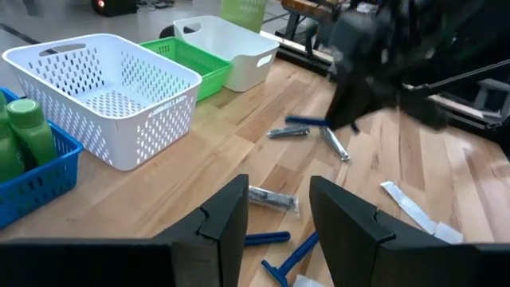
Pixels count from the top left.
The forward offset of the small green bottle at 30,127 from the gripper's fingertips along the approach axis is 11.2 cm.
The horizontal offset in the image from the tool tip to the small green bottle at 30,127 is 20.3 cm to the left.
